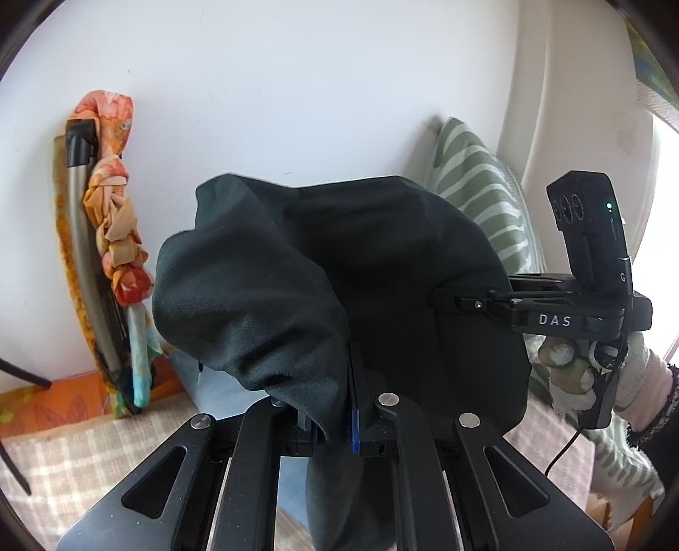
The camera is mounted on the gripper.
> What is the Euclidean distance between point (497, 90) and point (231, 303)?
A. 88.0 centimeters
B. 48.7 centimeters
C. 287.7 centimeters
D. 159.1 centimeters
A. 88.0 centimeters
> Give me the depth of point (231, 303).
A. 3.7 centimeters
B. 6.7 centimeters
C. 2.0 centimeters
B. 6.7 centimeters
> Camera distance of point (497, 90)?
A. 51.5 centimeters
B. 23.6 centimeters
A. 51.5 centimeters
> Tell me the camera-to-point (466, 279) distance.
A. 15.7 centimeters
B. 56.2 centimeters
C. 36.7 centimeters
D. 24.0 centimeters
A. 15.7 centimeters
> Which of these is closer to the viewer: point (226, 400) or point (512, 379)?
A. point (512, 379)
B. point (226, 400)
A. point (512, 379)
